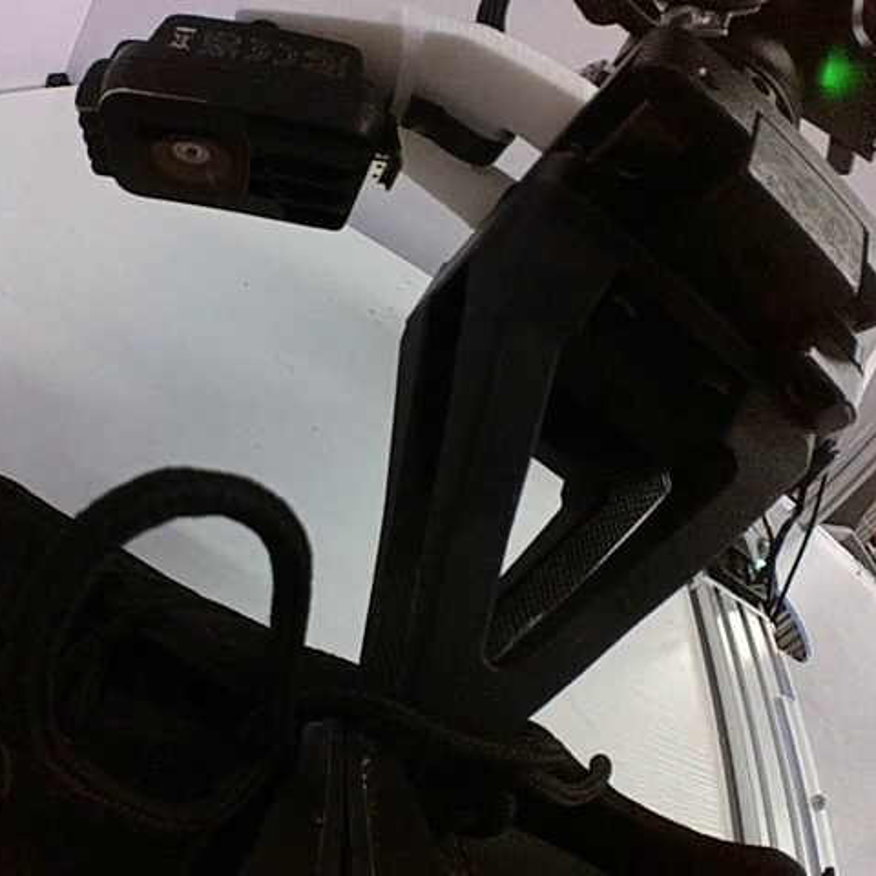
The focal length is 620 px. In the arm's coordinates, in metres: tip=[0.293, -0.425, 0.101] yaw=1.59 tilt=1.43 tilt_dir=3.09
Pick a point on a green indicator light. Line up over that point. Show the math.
Green indicator light: pixel (838, 77)
Spot straight below the gripper: (353, 741)
Gap right in the picture ≈ 0.074 m
Gap up in the picture ≈ 0.110 m
Picture right, in the arm's axes = (cos(yaw), sin(yaw)) = (cos(1.59), sin(1.59)) = (-0.019, 1.000)
Picture up, in the arm's axes = (-sin(yaw), cos(yaw)) = (-1.000, -0.019)
Move = gap right × picture right + gap up × picture up = 0.074 × (-0.019, 1.000) + 0.110 × (-1.000, -0.019) = (-0.111, 0.072) m
Target = tip + move = (0.293, -0.425) + (-0.111, 0.072) = (0.182, -0.353) m
Length of the move = √((-0.111)² + 0.072²) = 0.132 m
Already lined up (within 0.02 m)? 0.132 ≥ 0.02, so no
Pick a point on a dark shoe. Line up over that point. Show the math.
Dark shoe: pixel (20, 701)
Spot straight below the gripper: (353, 741)
Gap right in the picture ≈ -0.054 m
Gap up in the picture ≈ -0.001 m
Picture right, in the arm's axes = (cos(yaw), sin(yaw)) = (cos(1.59), sin(1.59)) = (-0.019, 1.000)
Picture up, in the arm's axes = (-sin(yaw), cos(yaw)) = (-1.000, -0.019)
Move = gap right × picture right + gap up × picture up = -0.054 × (-0.019, 1.000) + (-0.001) × (-1.000, -0.019) = (0.002, -0.054) m
Target = tip + move = (0.293, -0.425) + (0.002, -0.054) = (0.295, -0.479) m
Length of the move = √(0.002² + (-0.054)²) = 0.054 m
Already lined up (within 0.02 m)? 0.054 ≥ 0.02, so no
